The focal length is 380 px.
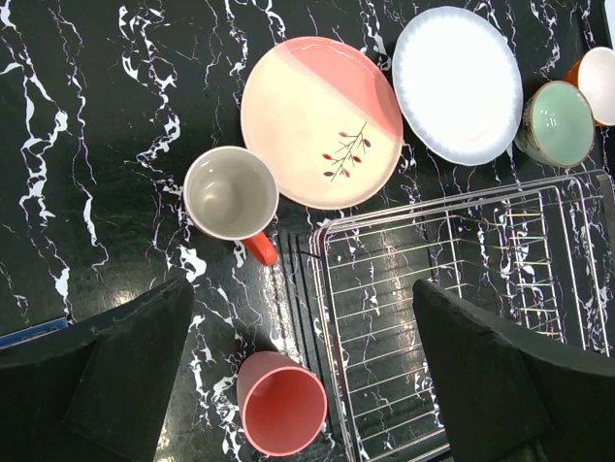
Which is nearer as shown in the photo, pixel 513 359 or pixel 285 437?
pixel 513 359

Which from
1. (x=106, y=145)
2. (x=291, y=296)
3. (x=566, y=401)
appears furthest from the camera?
(x=291, y=296)

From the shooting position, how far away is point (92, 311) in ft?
1.247

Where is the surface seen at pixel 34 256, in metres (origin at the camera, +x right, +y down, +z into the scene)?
(-0.266, 0.025, 0.366)

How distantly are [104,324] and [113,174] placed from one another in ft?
1.136

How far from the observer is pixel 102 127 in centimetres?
39.0

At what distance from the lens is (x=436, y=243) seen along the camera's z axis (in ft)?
1.688

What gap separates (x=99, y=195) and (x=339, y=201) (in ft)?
0.866

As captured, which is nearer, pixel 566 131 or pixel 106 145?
pixel 106 145

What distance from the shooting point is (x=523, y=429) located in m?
0.074

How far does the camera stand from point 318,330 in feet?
1.499

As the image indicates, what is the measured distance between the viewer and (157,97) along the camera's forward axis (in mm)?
408

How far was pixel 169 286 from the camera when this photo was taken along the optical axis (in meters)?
0.125

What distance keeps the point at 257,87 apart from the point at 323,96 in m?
0.082

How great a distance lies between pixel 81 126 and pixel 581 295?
0.738m

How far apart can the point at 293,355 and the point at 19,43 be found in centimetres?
43.1

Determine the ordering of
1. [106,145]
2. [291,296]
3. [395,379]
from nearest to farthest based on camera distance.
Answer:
1. [106,145]
2. [291,296]
3. [395,379]

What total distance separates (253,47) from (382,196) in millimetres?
240

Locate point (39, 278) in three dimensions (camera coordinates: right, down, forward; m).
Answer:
(-0.262, 0.046, 0.366)

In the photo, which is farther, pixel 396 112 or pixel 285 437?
pixel 396 112

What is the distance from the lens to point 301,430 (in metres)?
0.350

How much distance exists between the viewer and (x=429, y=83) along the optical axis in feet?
1.621

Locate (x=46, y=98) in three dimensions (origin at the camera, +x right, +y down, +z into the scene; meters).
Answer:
(-0.261, -0.132, 0.375)
